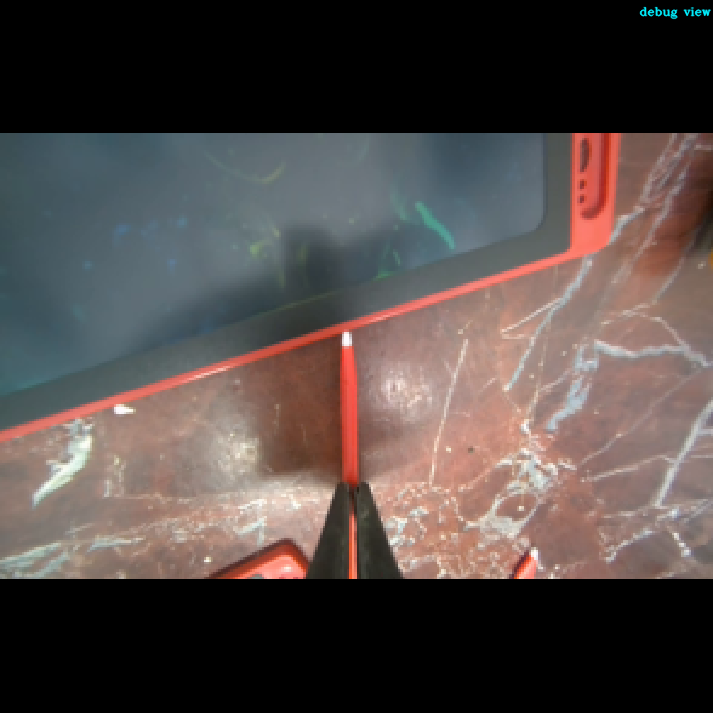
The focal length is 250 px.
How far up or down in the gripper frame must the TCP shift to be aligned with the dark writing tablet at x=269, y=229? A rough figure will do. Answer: Up: 9 centimeters.
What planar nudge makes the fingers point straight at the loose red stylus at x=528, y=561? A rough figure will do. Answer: Right: 9 centimeters, down: 6 centimeters.
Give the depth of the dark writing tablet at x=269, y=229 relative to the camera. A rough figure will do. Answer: 7 centimeters.
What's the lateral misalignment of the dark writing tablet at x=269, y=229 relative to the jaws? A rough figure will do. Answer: Left: 2 centimeters.
